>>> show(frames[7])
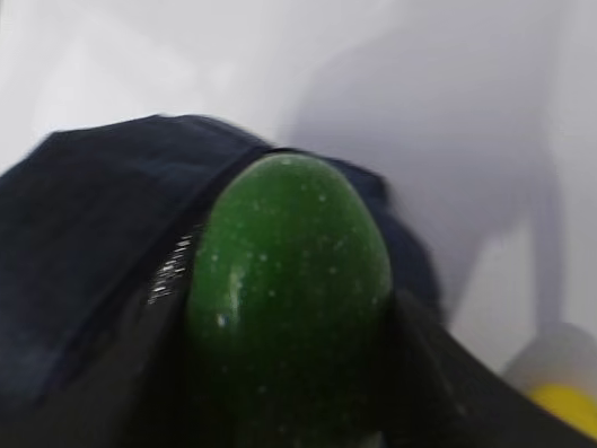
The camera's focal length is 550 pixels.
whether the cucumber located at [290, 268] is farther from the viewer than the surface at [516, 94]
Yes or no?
no
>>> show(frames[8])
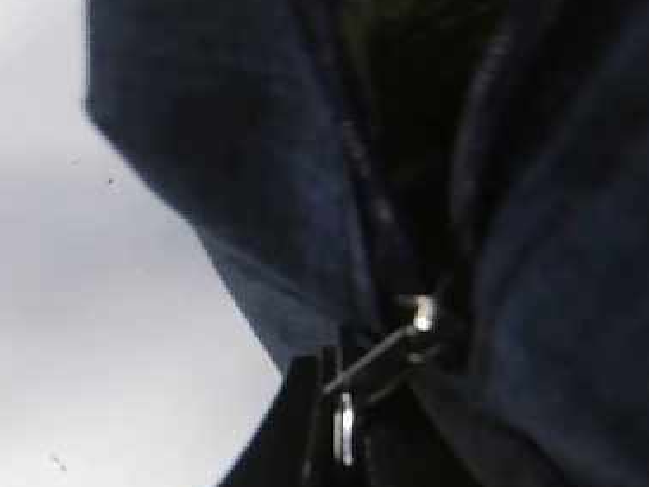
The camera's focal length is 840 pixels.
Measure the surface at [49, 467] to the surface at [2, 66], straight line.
approximately 5.7 inches
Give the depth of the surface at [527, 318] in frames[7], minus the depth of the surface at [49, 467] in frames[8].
2.3 inches
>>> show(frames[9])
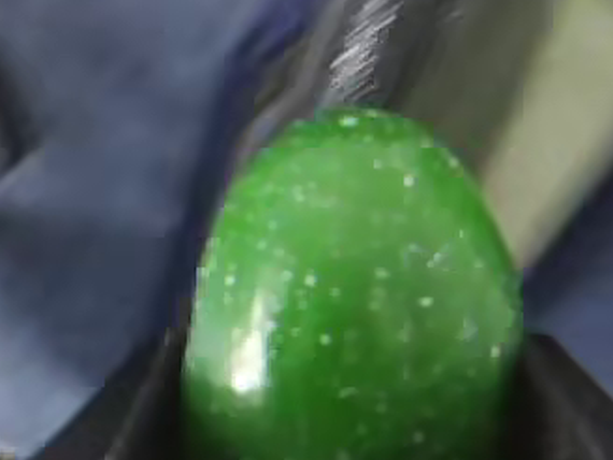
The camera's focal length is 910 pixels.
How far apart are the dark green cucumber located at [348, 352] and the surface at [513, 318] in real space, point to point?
approximately 0.8 inches
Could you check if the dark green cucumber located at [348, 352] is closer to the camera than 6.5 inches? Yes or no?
yes
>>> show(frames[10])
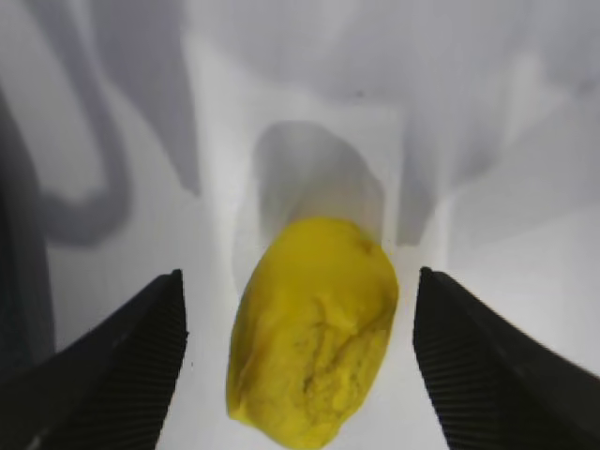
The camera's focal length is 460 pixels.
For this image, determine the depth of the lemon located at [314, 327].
approximately 4.5 inches
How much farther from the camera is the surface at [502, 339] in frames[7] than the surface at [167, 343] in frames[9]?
7.0 inches
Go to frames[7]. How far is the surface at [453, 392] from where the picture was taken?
approximately 3.2 inches
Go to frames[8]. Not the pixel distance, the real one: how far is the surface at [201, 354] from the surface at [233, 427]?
approximately 0.9 inches
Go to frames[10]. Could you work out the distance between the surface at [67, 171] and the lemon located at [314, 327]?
approximately 4.4 inches
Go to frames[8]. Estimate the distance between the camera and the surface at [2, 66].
approximately 11.7 inches
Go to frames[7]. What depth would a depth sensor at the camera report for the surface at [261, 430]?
approximately 3.9 inches
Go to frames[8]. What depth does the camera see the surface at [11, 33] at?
approximately 12.0 inches
